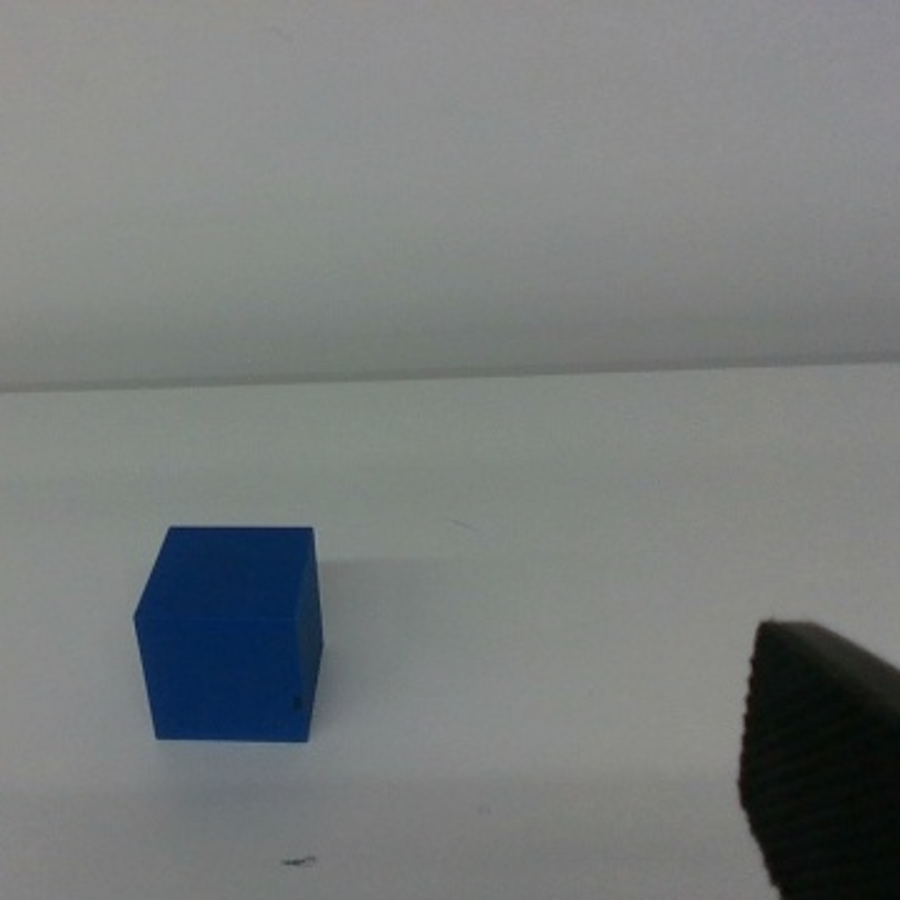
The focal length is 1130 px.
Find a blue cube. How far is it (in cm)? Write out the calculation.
Position in the image: (228, 611)
Opposite edges: (228, 528), (228, 738)
Span in the image = 738 - 528 = 210 px
True span ≈ 6.7 cm
Depth = focal length · true span / span in the image = 1130 · 6.7 / 210 = 36.1 cm
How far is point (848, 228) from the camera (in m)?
0.611
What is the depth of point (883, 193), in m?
0.601
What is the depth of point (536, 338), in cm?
65.0
